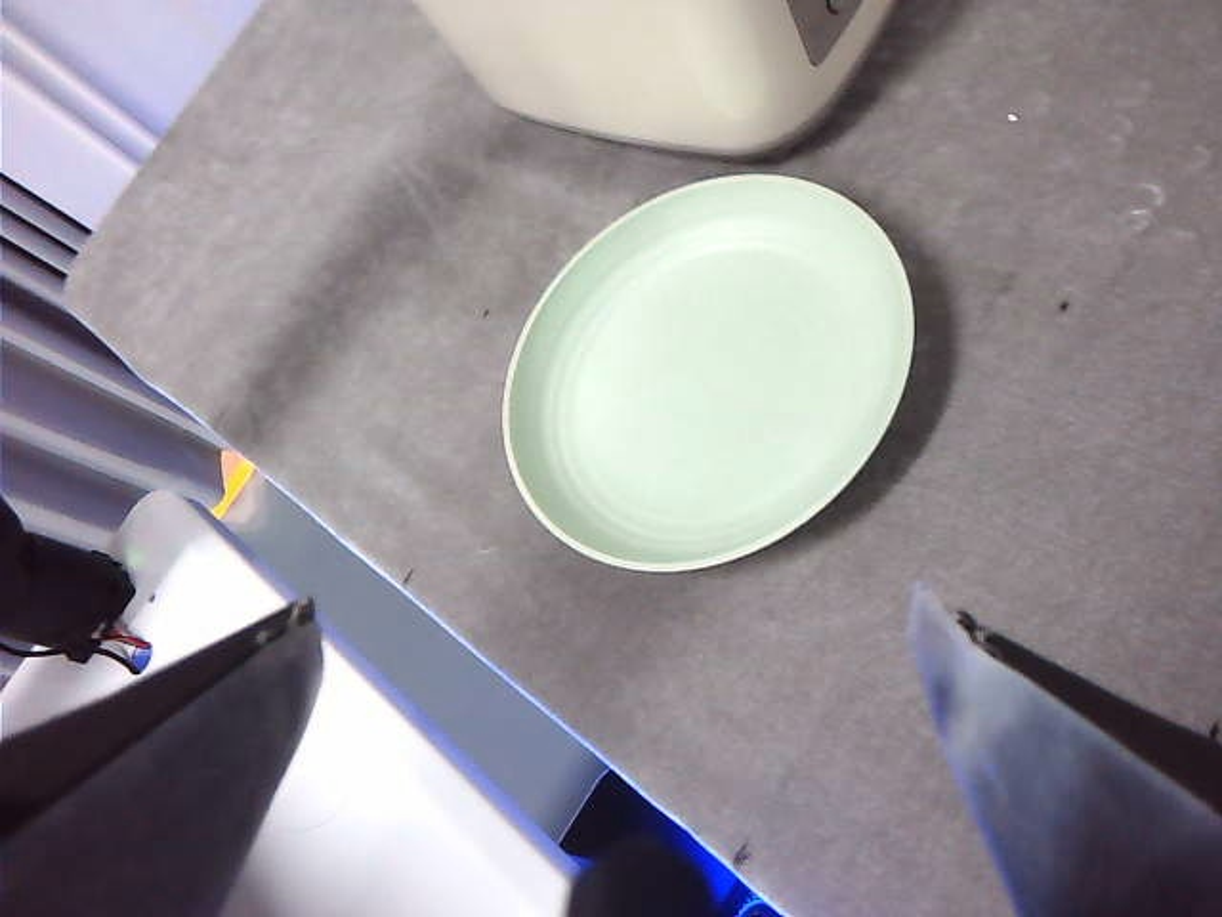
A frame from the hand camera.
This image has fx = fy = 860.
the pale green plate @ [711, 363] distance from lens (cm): 39.9
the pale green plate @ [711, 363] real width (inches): 7.6
